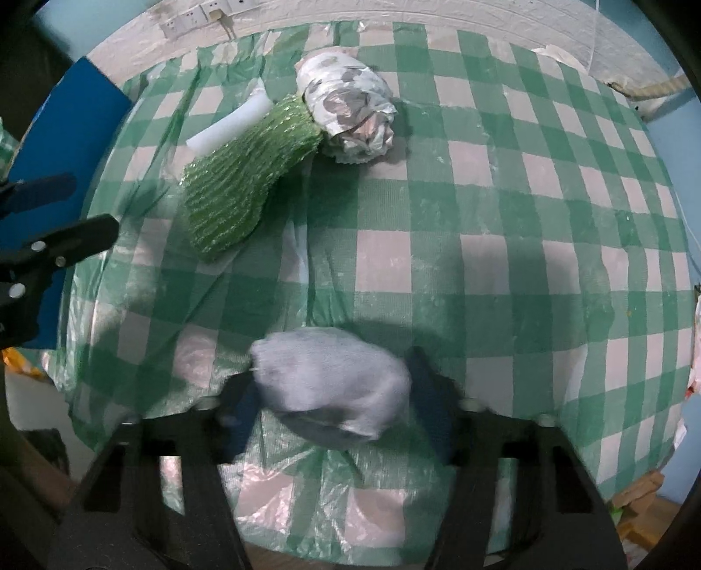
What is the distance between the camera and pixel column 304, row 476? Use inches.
~4 in.
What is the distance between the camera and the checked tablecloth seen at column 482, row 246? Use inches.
~5 in.
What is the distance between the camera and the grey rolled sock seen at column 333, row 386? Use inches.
~3 in.
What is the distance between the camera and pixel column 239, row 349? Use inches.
~5 in.
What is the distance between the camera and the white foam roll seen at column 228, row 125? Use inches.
~6 in.
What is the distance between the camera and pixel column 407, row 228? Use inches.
~6 in.
